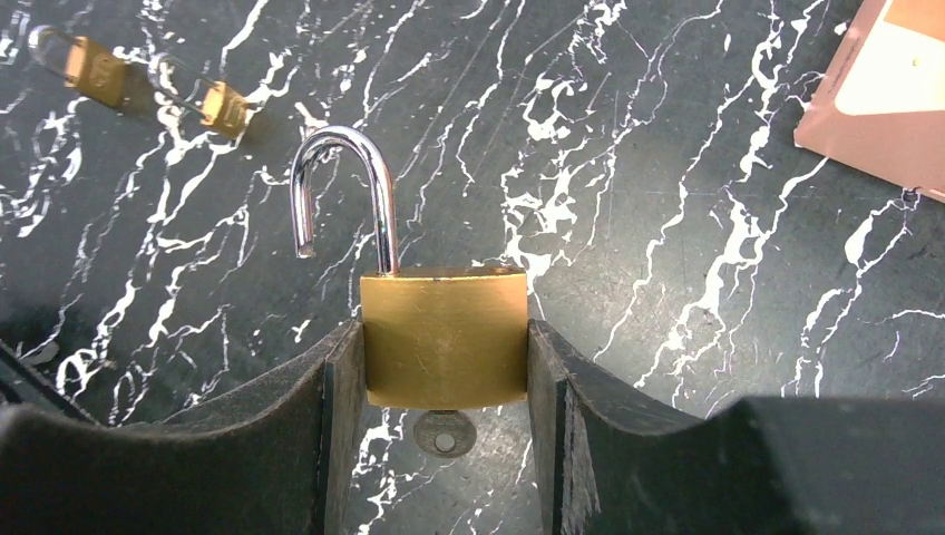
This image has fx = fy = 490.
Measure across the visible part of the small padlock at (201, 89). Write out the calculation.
Physical size: about 2.7 cm
Endpoints: (187, 109), (209, 78)
Size in pixels = sqrt((209 - 187)^2 + (109 - 78)^2) = 38 px
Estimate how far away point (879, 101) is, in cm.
25.0
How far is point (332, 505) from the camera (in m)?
0.097
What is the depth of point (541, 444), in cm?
10.8
